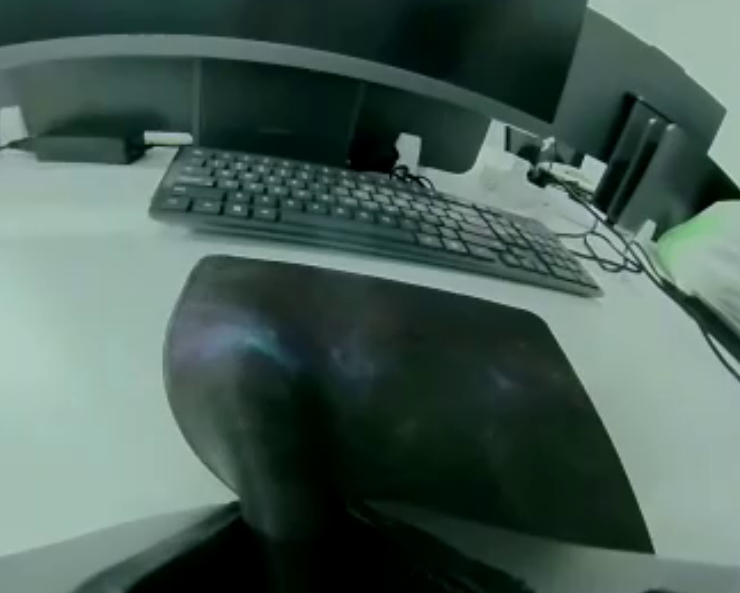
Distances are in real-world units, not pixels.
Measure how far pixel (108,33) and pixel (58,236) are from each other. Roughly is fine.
My estimate is 0.16 metres.
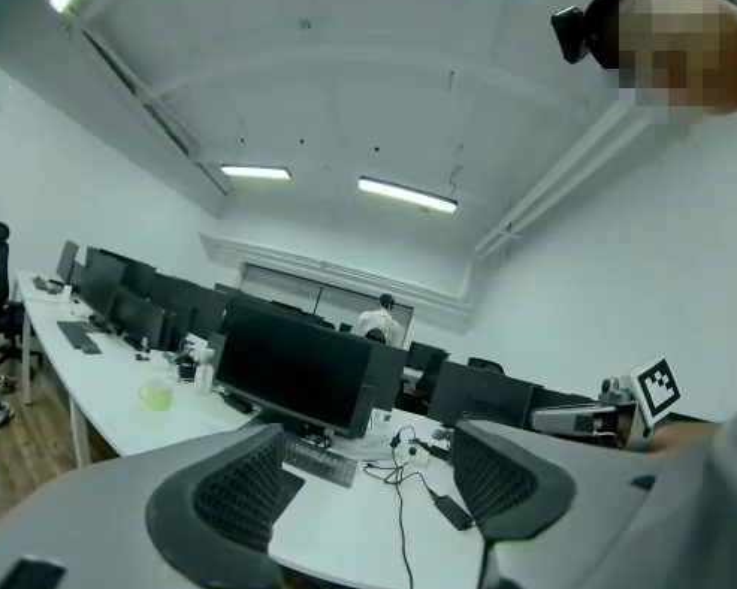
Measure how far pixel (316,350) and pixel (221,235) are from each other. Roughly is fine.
My estimate is 4.12 metres.
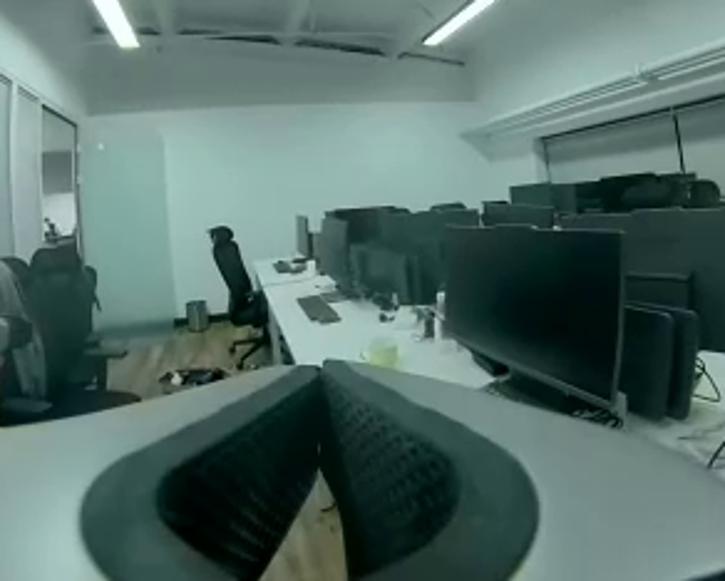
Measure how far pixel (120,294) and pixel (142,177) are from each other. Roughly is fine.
My estimate is 1.30 metres.
